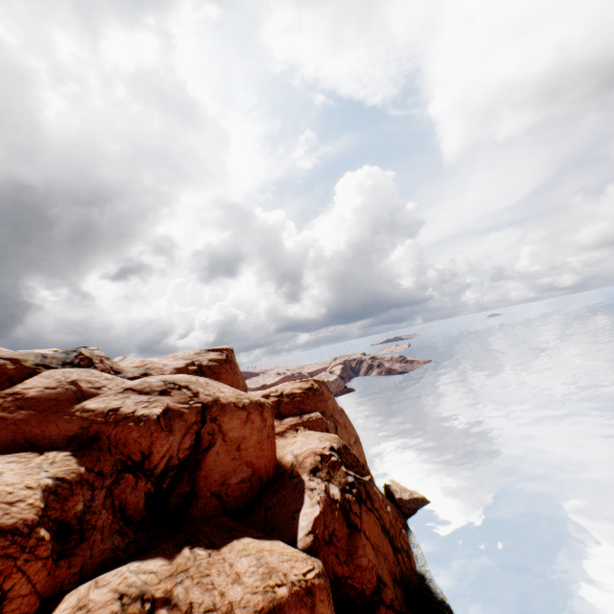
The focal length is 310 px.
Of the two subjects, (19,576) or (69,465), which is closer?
(19,576)

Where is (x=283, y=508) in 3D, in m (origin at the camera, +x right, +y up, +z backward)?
(-1.96, -16.82, -25.56)

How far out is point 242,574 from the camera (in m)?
17.1

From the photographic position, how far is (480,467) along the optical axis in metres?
49.9

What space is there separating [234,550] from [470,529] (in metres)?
32.9

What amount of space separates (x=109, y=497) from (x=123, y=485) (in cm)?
120

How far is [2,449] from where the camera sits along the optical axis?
19562 millimetres

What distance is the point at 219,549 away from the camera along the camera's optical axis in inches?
728

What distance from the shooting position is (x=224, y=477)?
1044 inches

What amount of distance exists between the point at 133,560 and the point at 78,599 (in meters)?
2.50

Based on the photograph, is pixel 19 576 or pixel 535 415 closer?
pixel 19 576

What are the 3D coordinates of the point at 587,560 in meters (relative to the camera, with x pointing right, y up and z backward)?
(27.18, -24.58, -29.73)

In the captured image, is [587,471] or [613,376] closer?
[587,471]

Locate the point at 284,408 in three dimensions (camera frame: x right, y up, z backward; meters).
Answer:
(-3.54, -15.88, -48.16)

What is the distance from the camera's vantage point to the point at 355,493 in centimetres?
2759

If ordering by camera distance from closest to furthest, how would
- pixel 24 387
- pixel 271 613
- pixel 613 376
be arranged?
pixel 271 613 < pixel 24 387 < pixel 613 376

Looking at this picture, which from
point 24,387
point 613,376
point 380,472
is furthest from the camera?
point 613,376

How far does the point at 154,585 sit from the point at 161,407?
461 inches

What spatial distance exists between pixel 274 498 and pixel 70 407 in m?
18.0

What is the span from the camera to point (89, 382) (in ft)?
83.1

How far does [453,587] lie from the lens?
3020 cm

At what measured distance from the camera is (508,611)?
26.8m

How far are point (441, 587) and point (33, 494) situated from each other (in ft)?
118
